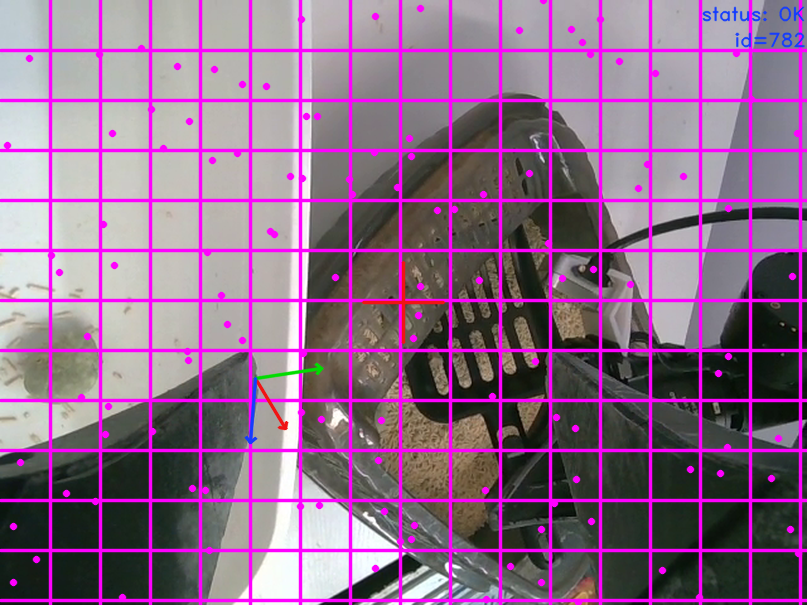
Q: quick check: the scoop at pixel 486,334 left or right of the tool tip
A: right
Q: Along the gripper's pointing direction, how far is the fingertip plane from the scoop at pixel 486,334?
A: 10.2 centimetres
